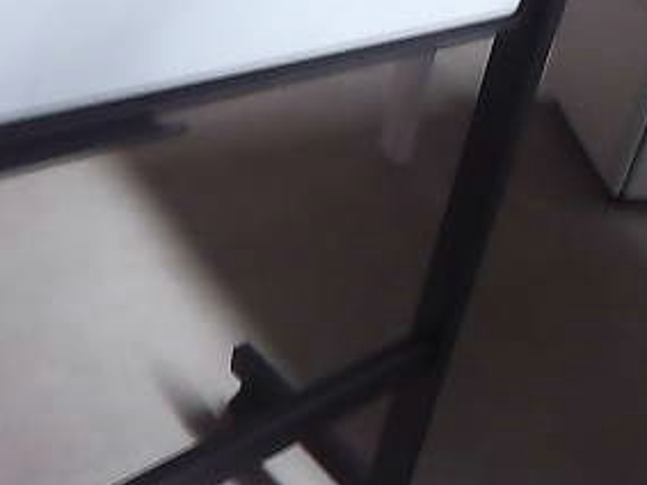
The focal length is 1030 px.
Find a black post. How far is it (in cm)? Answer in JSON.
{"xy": [515, 62], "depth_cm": 81.1}
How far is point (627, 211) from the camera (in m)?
1.831
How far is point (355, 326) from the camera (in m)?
1.477
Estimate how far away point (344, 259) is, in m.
1.594
